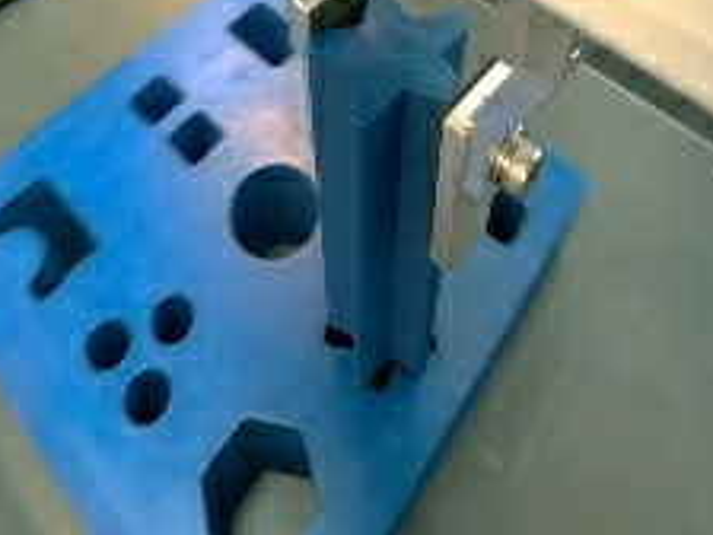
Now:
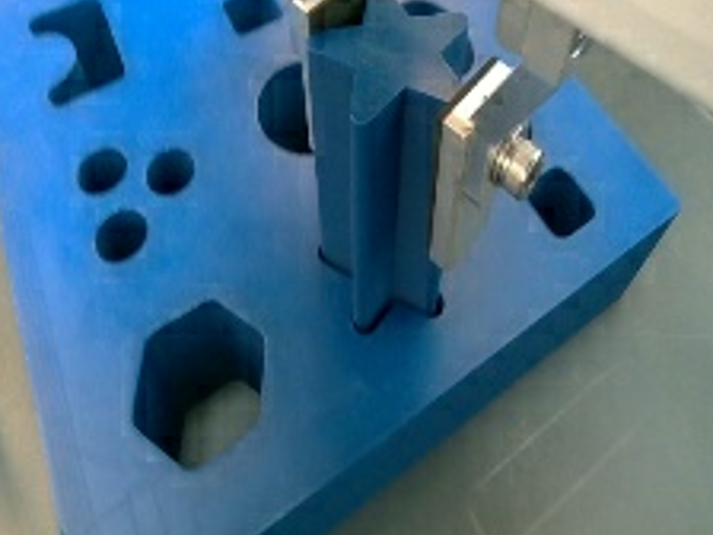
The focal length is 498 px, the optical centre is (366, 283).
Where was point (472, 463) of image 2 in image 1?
[473, 411]
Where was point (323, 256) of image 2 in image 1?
[332, 298]
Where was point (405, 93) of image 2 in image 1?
moved
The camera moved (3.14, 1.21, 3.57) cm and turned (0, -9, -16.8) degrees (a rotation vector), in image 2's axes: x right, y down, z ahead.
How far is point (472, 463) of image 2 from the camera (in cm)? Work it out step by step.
In image 1: (473, 411)
Lens distortion: small, but non-square pixels can throw off triangulation
Depth ≈ 20.1 cm
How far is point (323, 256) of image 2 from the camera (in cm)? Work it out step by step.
In image 1: (332, 298)
Lens distortion: small
With the camera's turn undone = (332, 298) rotated by (0, 9, 16.8) degrees = (406, 299)
Parallax in x = 406 − 323 = 83 px
Pixels from centre = 406 − 366 = 40 px
Depth = (focal length × move right − pixels from centre × move ahead) ÷ parallax = (498 × 3.14 − 40 × 3.57) ÷ 83 = (1563.72 − 142.8) ÷ 83 = 1420.92 ÷ 83 = 17.1 cm
